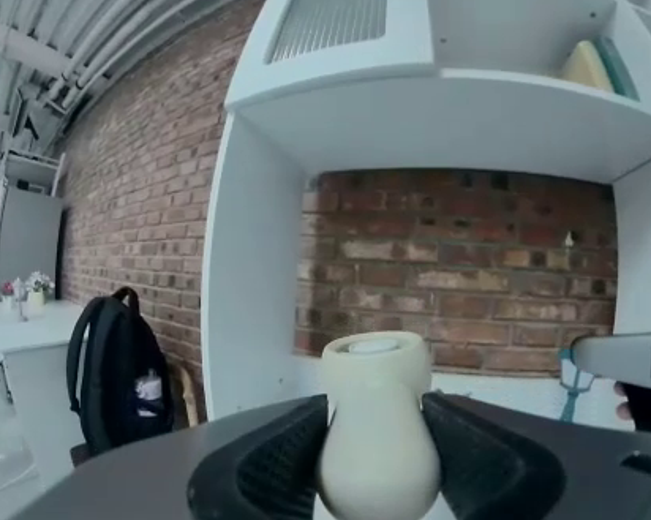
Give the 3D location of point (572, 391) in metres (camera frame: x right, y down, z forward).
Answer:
(0.381, 0.208, 0.221)

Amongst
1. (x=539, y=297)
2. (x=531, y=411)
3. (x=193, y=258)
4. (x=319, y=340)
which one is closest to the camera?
(x=531, y=411)

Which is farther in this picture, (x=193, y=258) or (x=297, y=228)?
(x=193, y=258)

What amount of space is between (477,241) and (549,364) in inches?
13.69

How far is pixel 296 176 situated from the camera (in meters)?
0.524

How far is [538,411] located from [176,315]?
1.116 metres

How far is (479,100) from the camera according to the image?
24.3 cm

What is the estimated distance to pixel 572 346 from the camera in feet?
0.782

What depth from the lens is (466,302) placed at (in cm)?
46.8

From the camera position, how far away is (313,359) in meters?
0.515

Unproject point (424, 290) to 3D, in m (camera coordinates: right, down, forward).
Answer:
(0.223, 0.068, 0.508)

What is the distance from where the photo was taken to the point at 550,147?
0.277m

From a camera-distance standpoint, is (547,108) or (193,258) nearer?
(547,108)

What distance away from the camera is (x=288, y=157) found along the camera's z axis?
49.1 cm

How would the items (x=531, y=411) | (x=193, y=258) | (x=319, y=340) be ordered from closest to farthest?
(x=531, y=411) < (x=319, y=340) < (x=193, y=258)

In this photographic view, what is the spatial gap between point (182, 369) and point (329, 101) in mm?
864

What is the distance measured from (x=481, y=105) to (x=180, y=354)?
3.588 feet

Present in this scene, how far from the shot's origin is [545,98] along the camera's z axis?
193 mm

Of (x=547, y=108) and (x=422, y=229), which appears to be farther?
(x=422, y=229)

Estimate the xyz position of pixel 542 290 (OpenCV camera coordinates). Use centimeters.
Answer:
(48.4, 6.3, 40.0)

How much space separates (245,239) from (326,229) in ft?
0.845

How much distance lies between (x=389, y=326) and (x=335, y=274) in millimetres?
183

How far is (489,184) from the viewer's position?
46.6 cm
